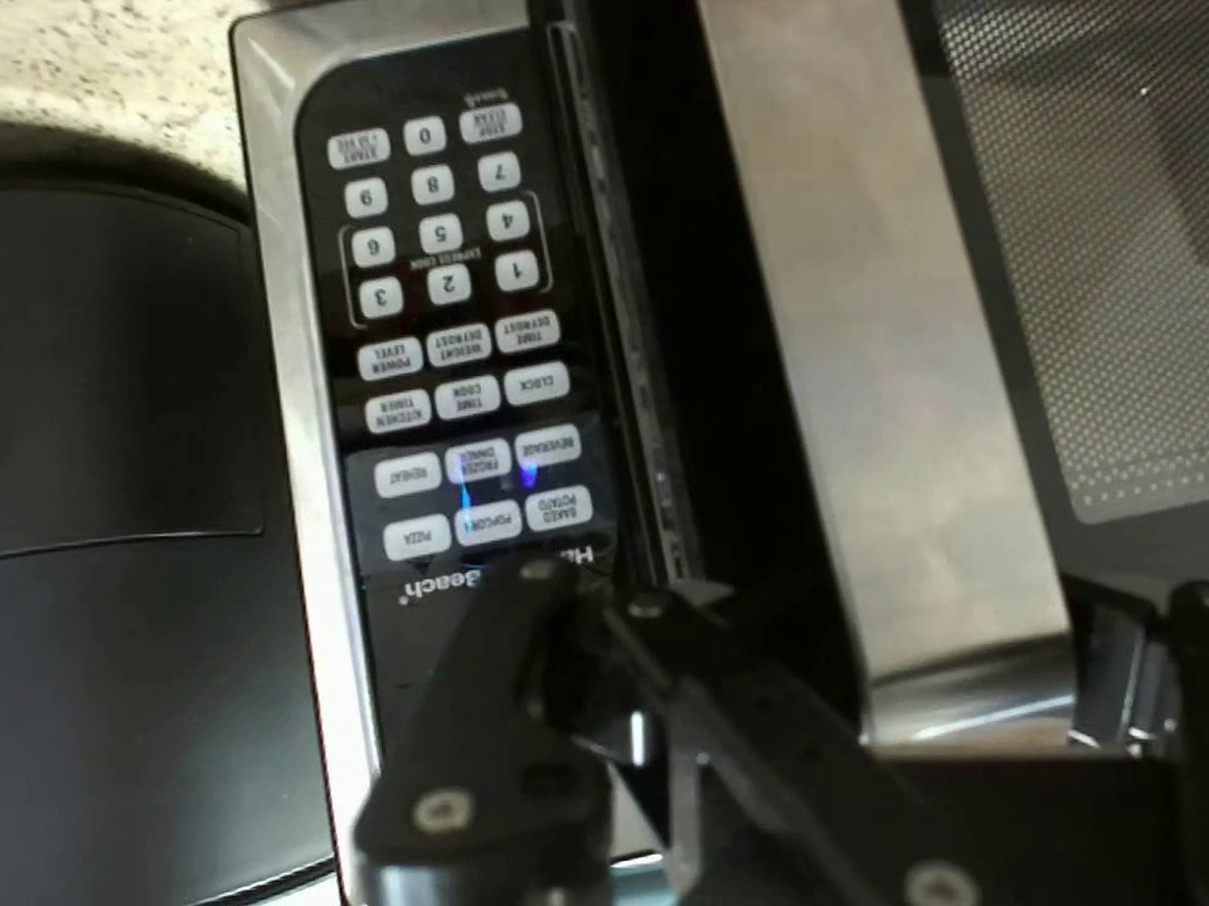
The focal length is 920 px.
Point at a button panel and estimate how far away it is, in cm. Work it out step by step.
Pixel: (447, 329)
Opposite edges: (327, 379), (601, 339)
Span in pixels = sqrt((601 - 327)**2 + (379 - 339)**2) = 277 px
True span ~ 7.5 cm
Depth = focal length * true span / span in pixels = 920 * 7.5 / 277 = 24.9 cm
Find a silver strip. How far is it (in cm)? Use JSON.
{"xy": [888, 352], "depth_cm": 14.3}
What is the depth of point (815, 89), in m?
0.147
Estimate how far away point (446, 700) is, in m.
0.101
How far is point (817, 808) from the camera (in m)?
0.078
